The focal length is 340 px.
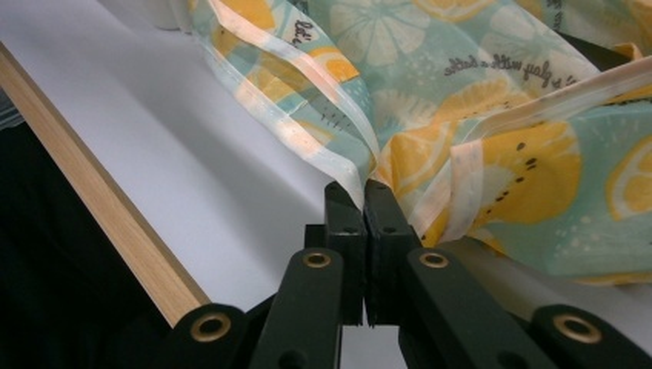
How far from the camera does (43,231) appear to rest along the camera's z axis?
25.5 cm

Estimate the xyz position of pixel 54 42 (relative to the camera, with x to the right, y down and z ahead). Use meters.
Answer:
(-0.188, -0.099, 0.231)

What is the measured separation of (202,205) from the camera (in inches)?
6.28

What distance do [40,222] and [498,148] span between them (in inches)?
12.49

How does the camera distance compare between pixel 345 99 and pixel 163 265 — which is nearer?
pixel 345 99

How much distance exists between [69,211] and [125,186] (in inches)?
5.76

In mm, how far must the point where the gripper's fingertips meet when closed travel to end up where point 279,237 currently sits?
51

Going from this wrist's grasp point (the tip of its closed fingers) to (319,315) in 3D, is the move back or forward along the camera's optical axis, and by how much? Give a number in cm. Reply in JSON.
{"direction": "back", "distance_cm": 5.7}

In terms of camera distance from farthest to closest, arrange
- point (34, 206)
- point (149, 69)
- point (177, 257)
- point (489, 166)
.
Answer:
point (34, 206) > point (149, 69) > point (177, 257) > point (489, 166)

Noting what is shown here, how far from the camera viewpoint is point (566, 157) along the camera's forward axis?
0.295 ft

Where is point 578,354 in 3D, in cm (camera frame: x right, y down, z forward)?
(3.8, 2.5, 4.9)

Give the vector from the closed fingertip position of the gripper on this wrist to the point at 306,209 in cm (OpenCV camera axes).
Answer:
(-1.8, 0.6, 4.7)

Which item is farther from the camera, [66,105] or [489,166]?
[66,105]

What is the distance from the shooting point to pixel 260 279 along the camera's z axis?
140 millimetres

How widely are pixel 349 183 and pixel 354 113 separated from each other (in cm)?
2.4

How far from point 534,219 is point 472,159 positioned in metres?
0.032

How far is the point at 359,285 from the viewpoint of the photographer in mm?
80

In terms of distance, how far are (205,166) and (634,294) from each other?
19.6 cm

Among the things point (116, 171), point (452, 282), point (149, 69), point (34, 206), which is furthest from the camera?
point (34, 206)

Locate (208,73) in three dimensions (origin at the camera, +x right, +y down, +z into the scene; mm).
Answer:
(-76, -72, 216)

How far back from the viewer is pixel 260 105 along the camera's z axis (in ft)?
0.367

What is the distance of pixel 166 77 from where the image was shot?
212 millimetres

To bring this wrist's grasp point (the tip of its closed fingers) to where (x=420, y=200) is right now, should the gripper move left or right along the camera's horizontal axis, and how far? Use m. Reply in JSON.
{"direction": "right", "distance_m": 0.021}

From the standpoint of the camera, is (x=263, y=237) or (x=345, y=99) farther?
(x=263, y=237)

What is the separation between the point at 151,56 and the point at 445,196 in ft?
0.714

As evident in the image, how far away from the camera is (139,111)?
0.640 feet

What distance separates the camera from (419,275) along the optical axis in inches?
2.55
